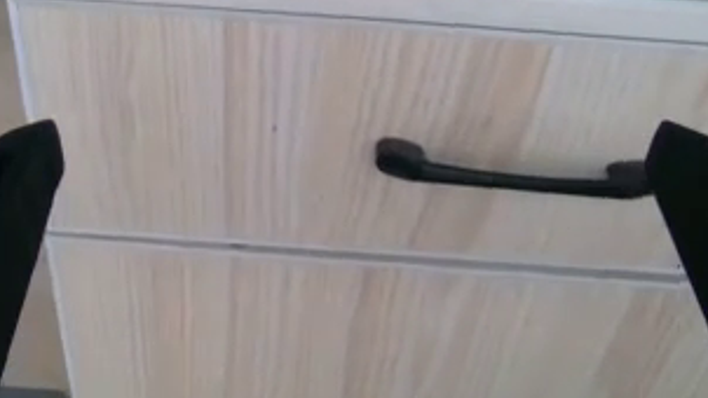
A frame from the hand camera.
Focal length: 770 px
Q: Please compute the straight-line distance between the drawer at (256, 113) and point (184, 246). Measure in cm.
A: 9.5
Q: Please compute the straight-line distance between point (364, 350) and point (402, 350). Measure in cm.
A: 2.2
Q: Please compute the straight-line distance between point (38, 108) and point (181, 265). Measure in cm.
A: 11.4
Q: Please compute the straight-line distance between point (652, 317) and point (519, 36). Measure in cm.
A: 20.0
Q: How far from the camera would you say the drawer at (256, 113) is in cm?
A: 34.4
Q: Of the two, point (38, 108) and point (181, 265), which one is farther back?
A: point (181, 265)
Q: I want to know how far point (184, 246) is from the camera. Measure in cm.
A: 39.9
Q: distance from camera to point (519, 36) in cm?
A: 32.1
